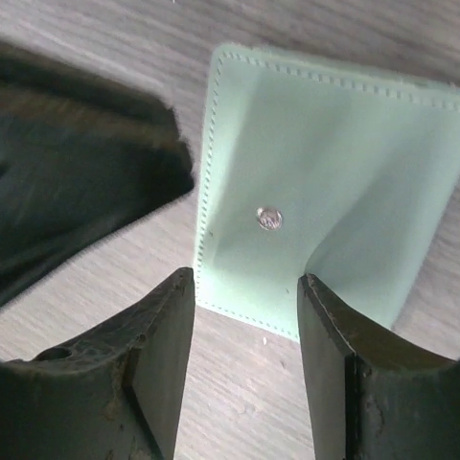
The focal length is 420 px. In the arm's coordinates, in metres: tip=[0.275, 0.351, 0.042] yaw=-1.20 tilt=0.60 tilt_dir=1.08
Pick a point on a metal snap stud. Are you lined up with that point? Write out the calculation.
Metal snap stud: at (269, 216)
Where the gripper would land if it went straight down: (250, 271)
Error right in the picture ≈ 0.007 m
Error up in the picture ≈ 0.023 m
Picture right, in the arm's axes = (cos(yaw), sin(yaw)) = (cos(-1.20), sin(-1.20)) = (0.362, -0.932)
Picture up, in the arm's axes = (-sin(yaw), cos(yaw)) = (0.932, 0.362)
Move = error right × picture right + error up × picture up = 0.007 × (0.362, -0.932) + 0.023 × (0.932, 0.362) = (0.024, 0.002) m
New position = tip + move = (0.275, 0.351) + (0.024, 0.002) = (0.299, 0.353) m
Distance to move = √(0.024² + 0.002²) = 0.024 m
Lined up (within 0.02 m)? 0.024 ≥ 0.02, so no
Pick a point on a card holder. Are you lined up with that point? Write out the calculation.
Card holder: at (339, 139)
Where the gripper would land if it went straight down: (250, 271)
Error right in the picture ≈ 0.028 m
Error up in the picture ≈ 0.052 m
Picture right, in the arm's axes = (cos(yaw), sin(yaw)) = (cos(-1.20), sin(-1.20)) = (0.362, -0.932)
Picture up, in the arm's axes = (-sin(yaw), cos(yaw)) = (0.932, 0.362)
Move = error right × picture right + error up × picture up = 0.028 × (0.362, -0.932) + 0.052 × (0.932, 0.362) = (0.059, -0.007) m
New position = tip + move = (0.275, 0.351) + (0.059, -0.007) = (0.334, 0.344) m
Distance to move = √(0.059² + (-0.007)²) = 0.059 m
Lined up (within 0.02 m)? 0.059 ≥ 0.02, so no
